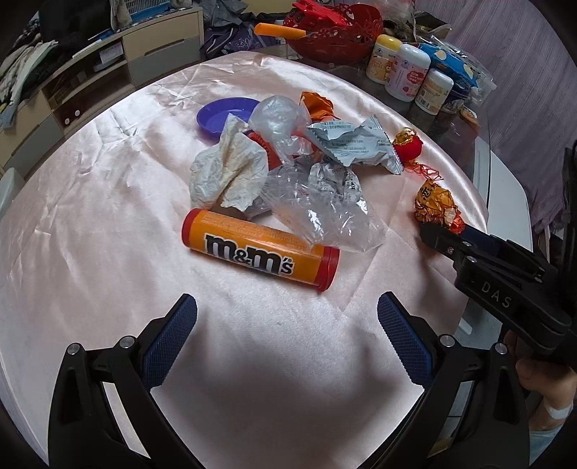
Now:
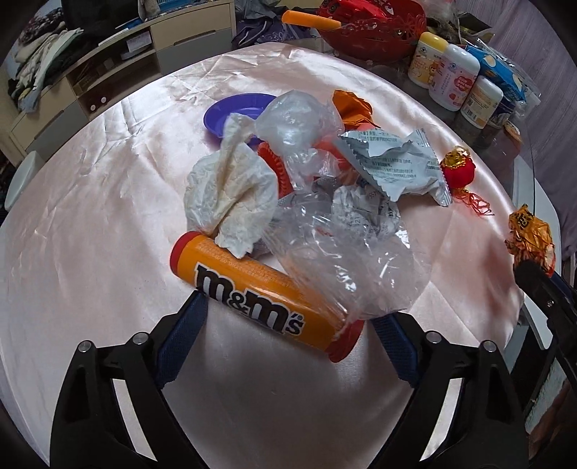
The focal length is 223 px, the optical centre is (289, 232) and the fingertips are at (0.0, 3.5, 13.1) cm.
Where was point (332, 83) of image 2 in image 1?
[299, 86]
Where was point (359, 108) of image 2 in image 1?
[322, 104]
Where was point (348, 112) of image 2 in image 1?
[314, 109]
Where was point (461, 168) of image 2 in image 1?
[409, 144]
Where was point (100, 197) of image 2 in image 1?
[105, 189]
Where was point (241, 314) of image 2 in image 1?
[245, 266]
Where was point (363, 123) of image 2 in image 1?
[326, 116]
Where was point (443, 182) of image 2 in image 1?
[393, 155]
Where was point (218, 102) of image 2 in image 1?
[206, 105]
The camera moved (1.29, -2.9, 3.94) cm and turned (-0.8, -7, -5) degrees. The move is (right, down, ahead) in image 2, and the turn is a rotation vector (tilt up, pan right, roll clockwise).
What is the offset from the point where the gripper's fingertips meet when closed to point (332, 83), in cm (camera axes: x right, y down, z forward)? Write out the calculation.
Same point in image 1: (299, 86)
Lens distortion: too large to triangulate
Depth ≈ 21.2 cm
Right of the camera ≈ 5.0 cm
Down from the camera ≈ -17.3 cm
Offset = (right, down, depth) − fingertips = (5.0, -17.3, 21.2) − (0.0, 3.5, 13.1) = (5.0, -20.8, 8.1) cm
Between the fingers? no
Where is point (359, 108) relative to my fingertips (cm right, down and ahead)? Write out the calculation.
Same point in image 1: (322, 104)
Lens distortion: too large to triangulate
Depth ≈ 16.4 cm
Right of the camera ≈ 6.0 cm
Down from the camera ≈ -10.8 cm
Offset = (right, down, depth) − fingertips = (6.0, -10.8, 16.4) − (0.0, 3.5, 13.1) = (6.0, -14.3, 3.3) cm
Between the fingers? no
